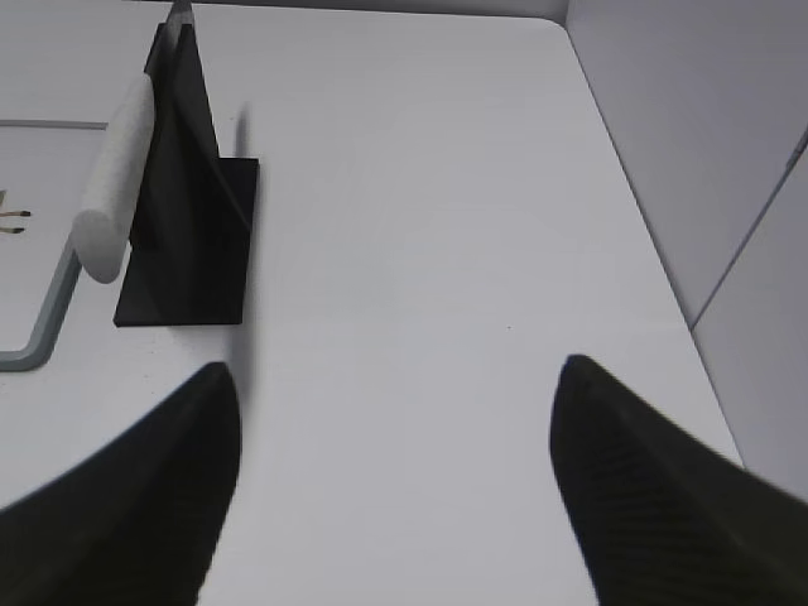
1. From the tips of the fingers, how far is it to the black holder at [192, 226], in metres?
0.304 m away.
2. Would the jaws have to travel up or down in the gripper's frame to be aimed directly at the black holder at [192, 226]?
Move down.
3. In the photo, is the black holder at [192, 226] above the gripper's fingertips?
Yes.
